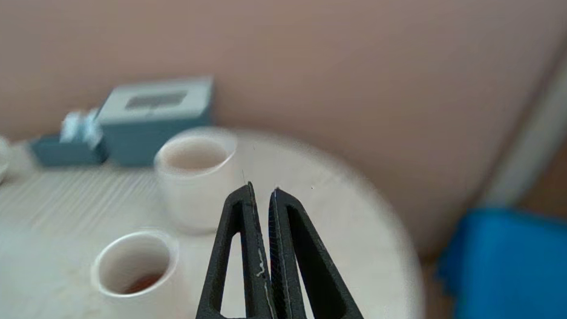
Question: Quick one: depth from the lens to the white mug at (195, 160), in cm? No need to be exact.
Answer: Roughly 51 centimeters.

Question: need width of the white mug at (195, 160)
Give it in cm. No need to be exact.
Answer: Roughly 10 centimeters.

